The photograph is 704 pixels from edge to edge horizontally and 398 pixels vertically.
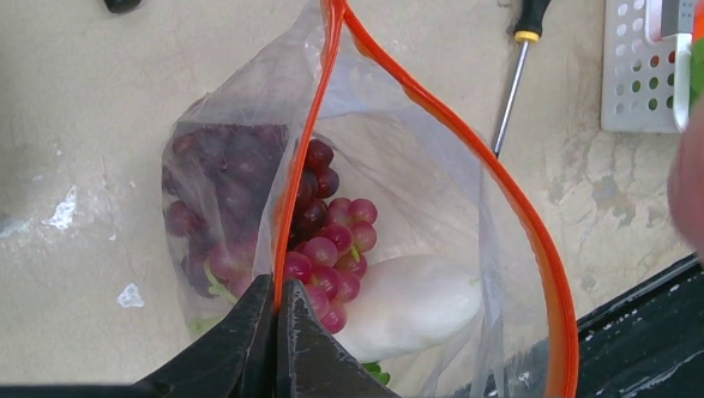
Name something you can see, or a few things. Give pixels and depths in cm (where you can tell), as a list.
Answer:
- white radish [409, 307]: 28.7 cm
- zipper [509, 187]
- white basket [638, 66]: 39.4 cm

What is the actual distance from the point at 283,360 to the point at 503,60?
364 mm

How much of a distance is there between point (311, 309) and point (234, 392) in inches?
1.83

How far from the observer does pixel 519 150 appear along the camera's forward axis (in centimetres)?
41.2

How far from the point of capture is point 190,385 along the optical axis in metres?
0.07

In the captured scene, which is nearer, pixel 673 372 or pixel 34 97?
pixel 34 97

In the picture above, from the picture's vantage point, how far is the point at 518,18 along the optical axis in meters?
0.40

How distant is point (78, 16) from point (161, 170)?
111 mm

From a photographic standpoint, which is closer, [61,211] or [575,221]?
[61,211]

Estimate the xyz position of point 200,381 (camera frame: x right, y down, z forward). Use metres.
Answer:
(-0.022, 0.027, 0.074)

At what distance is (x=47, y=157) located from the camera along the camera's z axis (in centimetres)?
31.5

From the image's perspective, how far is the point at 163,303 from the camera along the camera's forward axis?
34.2 cm

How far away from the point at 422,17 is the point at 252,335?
0.33 metres

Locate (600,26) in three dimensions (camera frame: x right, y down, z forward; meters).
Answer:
(0.195, -0.136, 0.425)

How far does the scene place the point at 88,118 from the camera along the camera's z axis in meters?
0.32

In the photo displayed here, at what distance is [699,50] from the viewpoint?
13.91 inches

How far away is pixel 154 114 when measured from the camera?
332 mm

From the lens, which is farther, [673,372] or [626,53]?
[673,372]
